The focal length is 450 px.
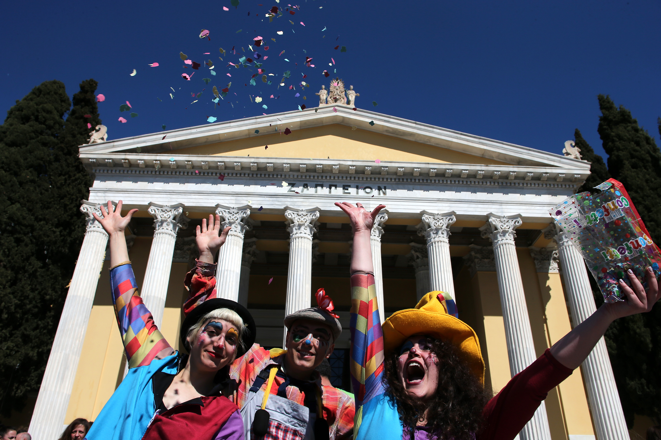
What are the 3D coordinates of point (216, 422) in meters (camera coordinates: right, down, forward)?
(-0.68, 1.21, 2.69)

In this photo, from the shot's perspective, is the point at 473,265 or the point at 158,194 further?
the point at 473,265

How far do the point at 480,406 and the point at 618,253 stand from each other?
3.91ft

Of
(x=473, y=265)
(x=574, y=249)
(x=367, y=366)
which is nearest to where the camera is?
(x=367, y=366)

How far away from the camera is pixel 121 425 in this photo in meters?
2.65

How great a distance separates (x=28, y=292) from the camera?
16781 mm

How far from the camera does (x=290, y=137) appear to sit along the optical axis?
18.8 metres

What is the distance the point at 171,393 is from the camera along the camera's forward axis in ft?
9.41

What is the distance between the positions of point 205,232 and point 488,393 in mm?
2647

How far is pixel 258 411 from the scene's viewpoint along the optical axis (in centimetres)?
304

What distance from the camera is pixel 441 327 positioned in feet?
9.79

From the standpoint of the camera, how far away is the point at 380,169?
17453 millimetres

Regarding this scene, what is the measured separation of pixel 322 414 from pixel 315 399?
0.11m

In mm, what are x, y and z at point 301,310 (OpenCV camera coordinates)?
(-221, 686, 3412)

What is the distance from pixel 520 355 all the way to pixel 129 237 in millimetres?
16020

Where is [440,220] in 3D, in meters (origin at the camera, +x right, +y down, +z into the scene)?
(4.14, 0.04, 17.14)

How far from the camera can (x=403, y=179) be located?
698 inches

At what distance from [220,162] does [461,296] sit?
13084mm

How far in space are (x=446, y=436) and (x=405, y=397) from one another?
11.8 inches

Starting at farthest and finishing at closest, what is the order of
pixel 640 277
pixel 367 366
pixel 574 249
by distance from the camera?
pixel 574 249 > pixel 367 366 > pixel 640 277

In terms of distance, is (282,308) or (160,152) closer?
(160,152)

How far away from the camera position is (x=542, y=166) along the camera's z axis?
58.3 feet
